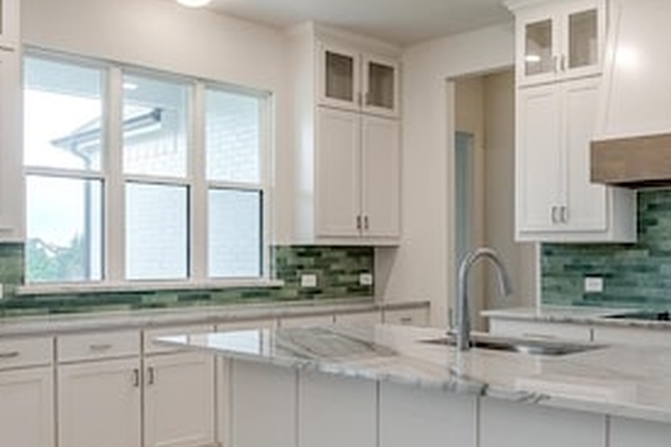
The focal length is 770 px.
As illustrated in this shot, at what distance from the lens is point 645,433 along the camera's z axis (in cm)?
181

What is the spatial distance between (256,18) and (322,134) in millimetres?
856

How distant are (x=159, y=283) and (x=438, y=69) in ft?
8.00

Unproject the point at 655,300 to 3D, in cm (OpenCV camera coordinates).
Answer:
(187, 45, 425)

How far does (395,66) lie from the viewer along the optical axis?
594 cm

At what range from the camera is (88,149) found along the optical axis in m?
4.89

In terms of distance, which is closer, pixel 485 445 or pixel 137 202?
pixel 485 445

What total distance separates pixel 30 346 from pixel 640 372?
10.1ft

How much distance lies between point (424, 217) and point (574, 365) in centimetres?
360

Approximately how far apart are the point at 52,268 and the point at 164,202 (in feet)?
2.57

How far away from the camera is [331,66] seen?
5649 millimetres

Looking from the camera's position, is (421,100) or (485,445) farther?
(421,100)

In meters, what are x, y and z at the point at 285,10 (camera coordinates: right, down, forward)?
(-0.28, -1.35, 5.21)

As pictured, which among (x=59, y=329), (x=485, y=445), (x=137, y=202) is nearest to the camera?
(x=485, y=445)

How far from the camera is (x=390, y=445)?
2553 mm

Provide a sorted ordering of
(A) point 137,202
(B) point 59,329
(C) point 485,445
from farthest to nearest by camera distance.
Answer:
1. (A) point 137,202
2. (B) point 59,329
3. (C) point 485,445

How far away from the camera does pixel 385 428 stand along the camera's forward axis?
2.57 m

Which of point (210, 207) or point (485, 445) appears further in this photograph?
point (210, 207)

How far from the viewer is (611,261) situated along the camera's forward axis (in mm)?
4518

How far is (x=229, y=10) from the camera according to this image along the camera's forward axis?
17.3 ft

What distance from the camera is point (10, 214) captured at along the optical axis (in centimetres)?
426

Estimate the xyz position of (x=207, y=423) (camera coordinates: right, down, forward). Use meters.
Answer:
(-0.72, 1.19, 4.68)

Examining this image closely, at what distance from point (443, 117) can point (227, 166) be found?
1557 millimetres
